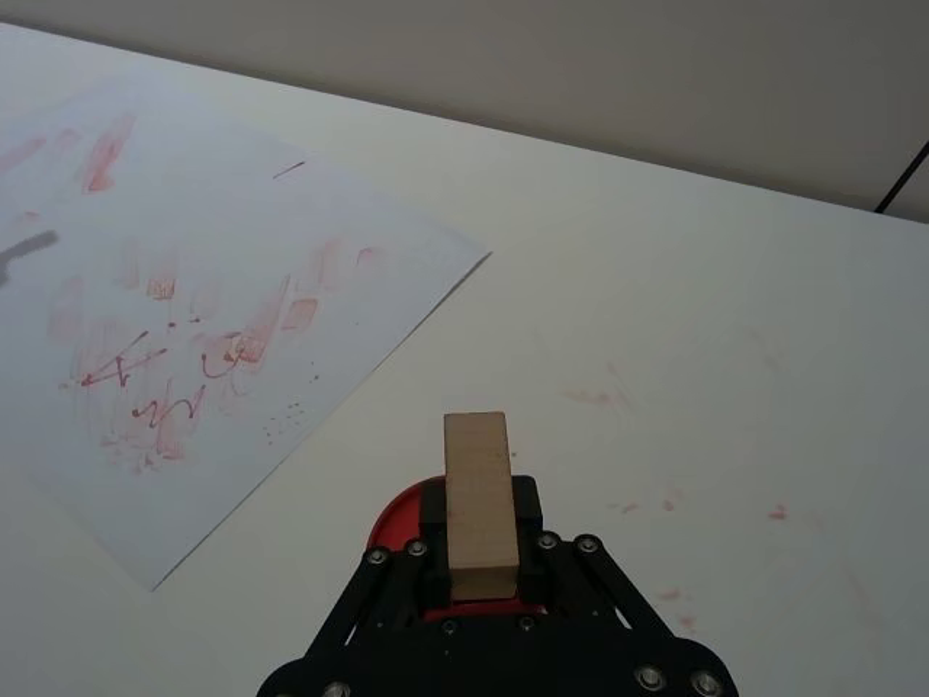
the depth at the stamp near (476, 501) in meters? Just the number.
0.152
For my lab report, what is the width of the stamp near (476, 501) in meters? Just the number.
0.018
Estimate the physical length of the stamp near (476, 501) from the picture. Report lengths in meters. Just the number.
0.050
